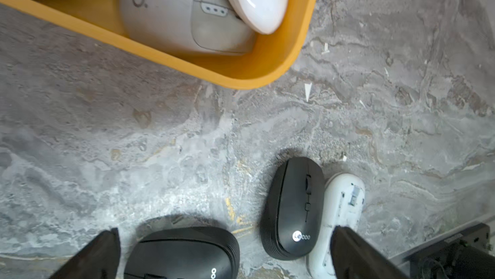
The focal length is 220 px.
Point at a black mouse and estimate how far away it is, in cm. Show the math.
Position in the image: (292, 216)
Edge pixels: (266, 201), (321, 216)
Size in pixels = sqrt((321 - 266)**2 + (216 - 201)**2) = 57 px
True size ~ 5.6 cm
Distance from the camera = focal length * true size / size in pixels = 220 * 5.6 / 57 = 21.6 cm
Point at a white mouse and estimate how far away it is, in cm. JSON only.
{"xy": [180, 17], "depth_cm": 15.0}
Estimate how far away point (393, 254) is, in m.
0.31
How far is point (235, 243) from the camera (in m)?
0.20
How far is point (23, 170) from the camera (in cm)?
15.7
